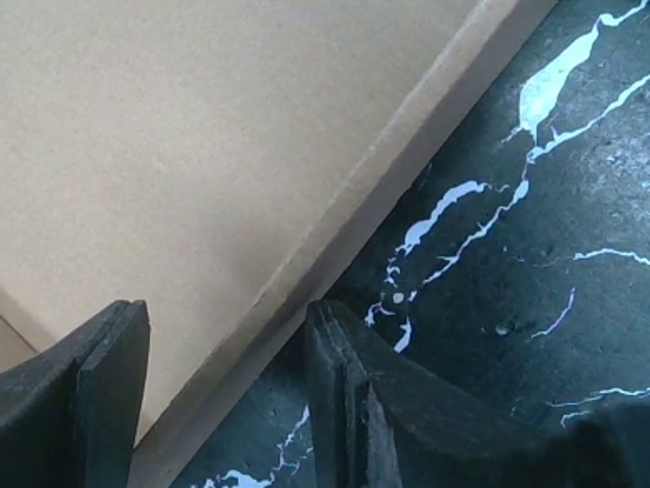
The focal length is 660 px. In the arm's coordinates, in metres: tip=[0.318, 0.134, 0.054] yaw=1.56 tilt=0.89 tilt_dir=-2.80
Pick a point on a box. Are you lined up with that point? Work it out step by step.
Box: at (47, 79)
Going straight down, the gripper lands at: (273, 292)
Gap right in the image ~ -0.076 m
Gap up in the image ~ 0.063 m
Image right, in the arm's axes = (cos(yaw), sin(yaw)) = (cos(1.56), sin(1.56)) = (0.011, 1.000)
Image up, in the arm's axes = (-sin(yaw), cos(yaw)) = (-1.000, 0.011)
Move = gap right * image right + gap up * image up = -0.076 * (0.011, 1.000) + 0.063 * (-1.000, 0.011) = (-0.064, -0.075) m
New position = tip + move = (0.318, 0.134) + (-0.064, -0.075) = (0.254, 0.059) m
Length of the move = sqrt((-0.064)**2 + (-0.075)**2) = 0.099 m
Lined up (within 0.02 m)? 0.099 >= 0.02, so no
